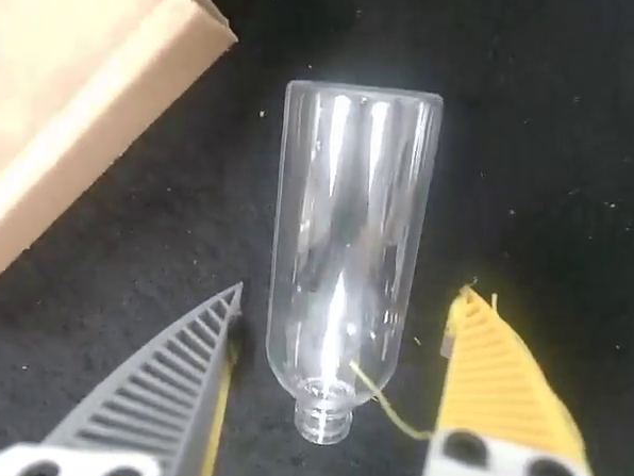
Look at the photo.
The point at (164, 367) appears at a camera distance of 9.7 cm.
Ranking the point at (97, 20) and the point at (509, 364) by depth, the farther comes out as the point at (97, 20).
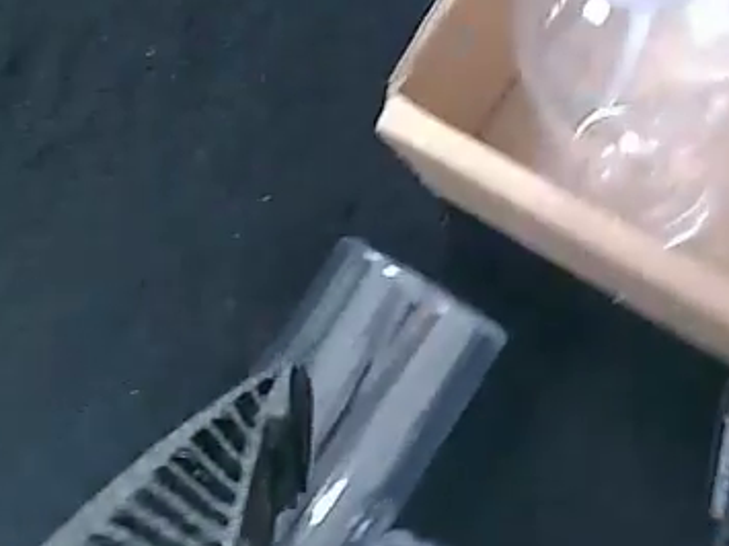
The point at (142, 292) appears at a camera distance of 24.4 cm.
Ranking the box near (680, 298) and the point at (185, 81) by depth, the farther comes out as the point at (185, 81).
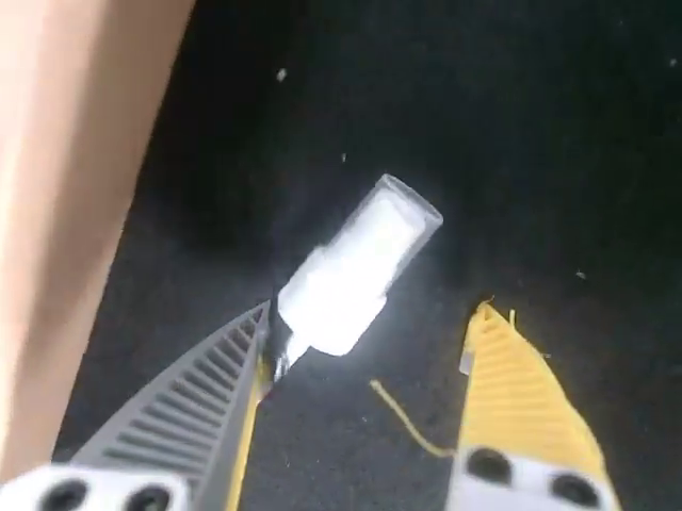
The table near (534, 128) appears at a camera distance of 11.9 cm.
